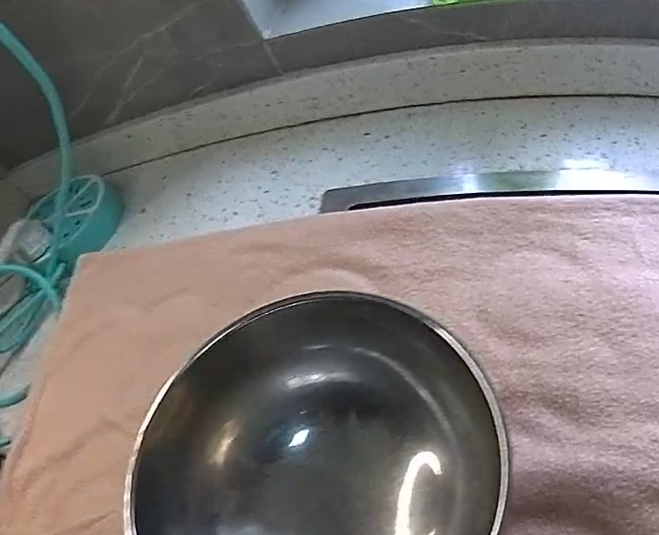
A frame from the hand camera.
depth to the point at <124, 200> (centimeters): 54.1
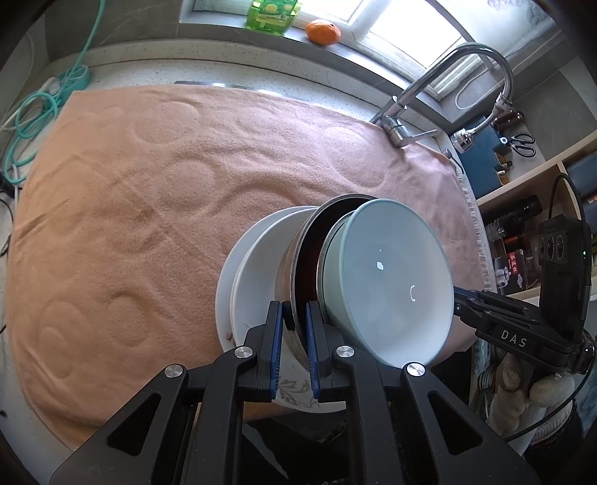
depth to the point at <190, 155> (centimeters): 22.4
